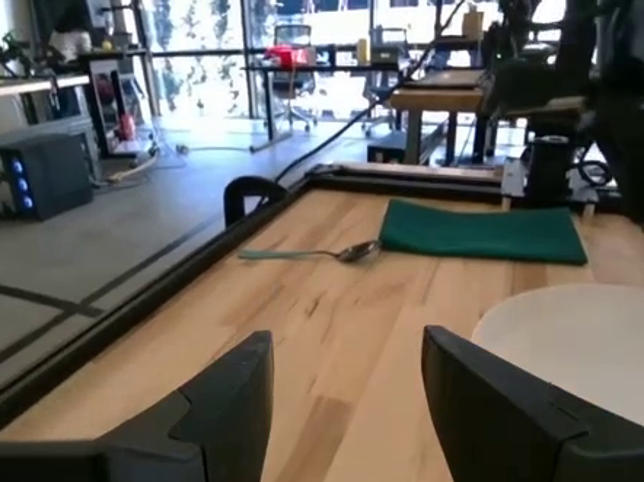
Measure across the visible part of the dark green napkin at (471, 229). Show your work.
Physical size ≈ 23.0 cm
Edges: (383, 224), (579, 237)
Apparent size = √((579 − 383)² + (237 − 224)²) = 196 px
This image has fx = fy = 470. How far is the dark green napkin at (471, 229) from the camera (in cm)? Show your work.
Distance = focal length × physical size / apparent size = 470 × 23.0 / 196 = 55.2 cm
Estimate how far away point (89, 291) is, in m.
2.340
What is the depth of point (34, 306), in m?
2.228
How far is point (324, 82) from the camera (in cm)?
475.0
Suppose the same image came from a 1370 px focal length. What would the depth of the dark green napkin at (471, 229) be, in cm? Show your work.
Distance = focal length × physical size / apparent size = 1370 × 23.0 / 196 = 160.8 cm
